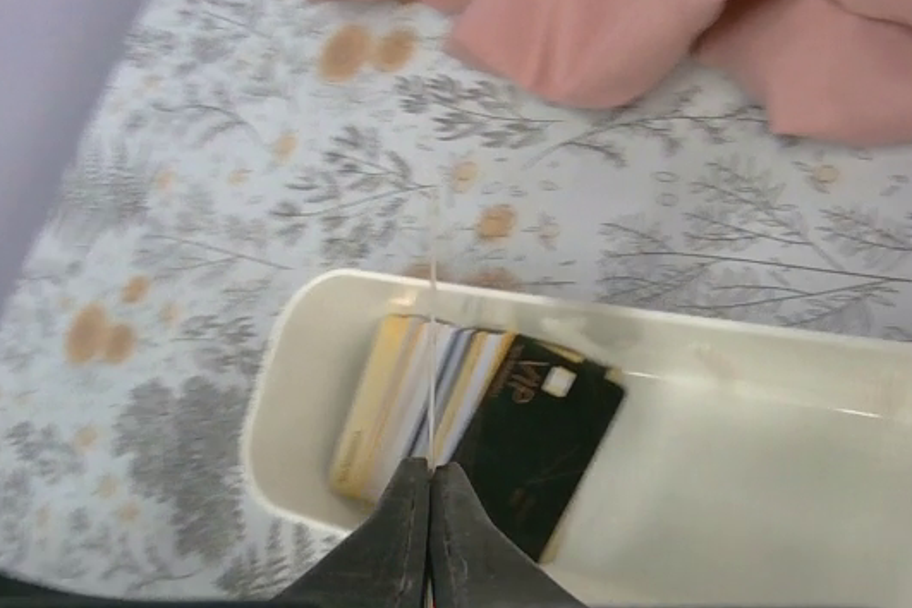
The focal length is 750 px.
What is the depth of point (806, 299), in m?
0.28
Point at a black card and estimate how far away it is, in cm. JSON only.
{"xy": [543, 438], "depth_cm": 30.9}
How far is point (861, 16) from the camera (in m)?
0.25
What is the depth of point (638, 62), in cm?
29.1
